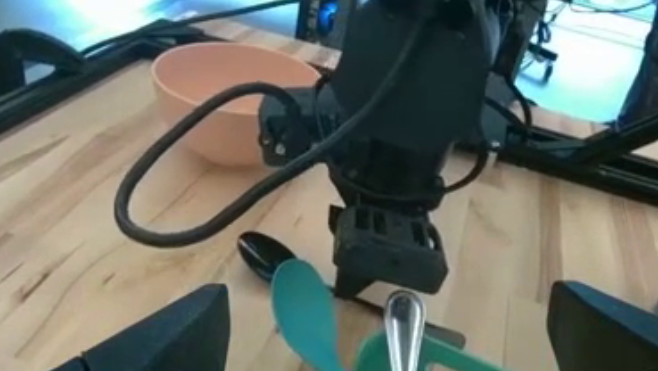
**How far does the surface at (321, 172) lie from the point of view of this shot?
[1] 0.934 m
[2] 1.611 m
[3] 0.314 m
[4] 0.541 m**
4

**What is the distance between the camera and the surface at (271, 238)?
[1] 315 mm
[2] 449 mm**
2

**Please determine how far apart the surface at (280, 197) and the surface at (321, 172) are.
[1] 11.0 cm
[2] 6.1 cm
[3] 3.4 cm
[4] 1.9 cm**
2

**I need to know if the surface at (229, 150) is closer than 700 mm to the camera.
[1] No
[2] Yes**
2

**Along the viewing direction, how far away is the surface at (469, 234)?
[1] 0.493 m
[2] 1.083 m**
1

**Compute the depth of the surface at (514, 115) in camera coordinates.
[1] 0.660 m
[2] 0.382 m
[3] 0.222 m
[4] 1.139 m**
1

